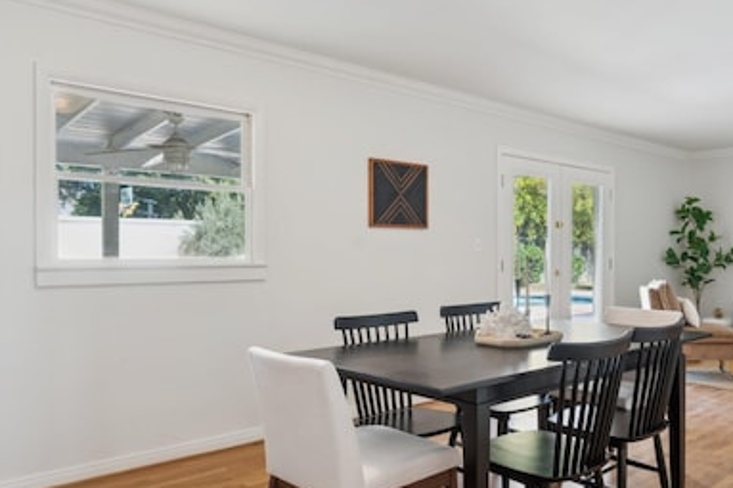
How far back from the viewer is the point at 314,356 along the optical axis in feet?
8.40

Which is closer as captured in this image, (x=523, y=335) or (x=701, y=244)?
(x=523, y=335)

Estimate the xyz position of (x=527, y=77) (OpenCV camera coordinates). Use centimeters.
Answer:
(120, -123, 471)

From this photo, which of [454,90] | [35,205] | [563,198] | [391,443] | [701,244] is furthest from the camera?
[701,244]

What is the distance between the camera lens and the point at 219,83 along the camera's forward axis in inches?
157

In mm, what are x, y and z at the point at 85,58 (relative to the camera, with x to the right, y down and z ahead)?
(-1431, -953, 3533)

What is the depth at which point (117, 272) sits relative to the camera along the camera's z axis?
142 inches

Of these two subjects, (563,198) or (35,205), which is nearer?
(35,205)

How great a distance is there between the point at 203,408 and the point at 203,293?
2.22 feet

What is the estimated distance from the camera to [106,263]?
11.9 ft

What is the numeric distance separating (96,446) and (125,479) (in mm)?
232

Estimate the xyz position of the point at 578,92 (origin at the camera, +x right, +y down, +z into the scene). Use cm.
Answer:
(173, -123, 512)

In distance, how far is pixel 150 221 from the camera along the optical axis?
3823 mm

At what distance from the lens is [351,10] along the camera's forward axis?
11.5 feet

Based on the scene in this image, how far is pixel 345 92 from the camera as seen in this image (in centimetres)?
457

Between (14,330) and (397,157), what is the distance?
2703mm

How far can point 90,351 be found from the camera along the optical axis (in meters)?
3.53

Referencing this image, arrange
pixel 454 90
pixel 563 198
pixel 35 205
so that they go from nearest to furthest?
pixel 35 205 → pixel 454 90 → pixel 563 198

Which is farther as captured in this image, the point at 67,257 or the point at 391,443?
the point at 67,257

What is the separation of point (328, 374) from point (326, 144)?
2.79m

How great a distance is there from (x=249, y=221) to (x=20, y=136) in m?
1.29

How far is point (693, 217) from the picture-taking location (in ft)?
24.7

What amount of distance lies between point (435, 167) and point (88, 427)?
9.85ft
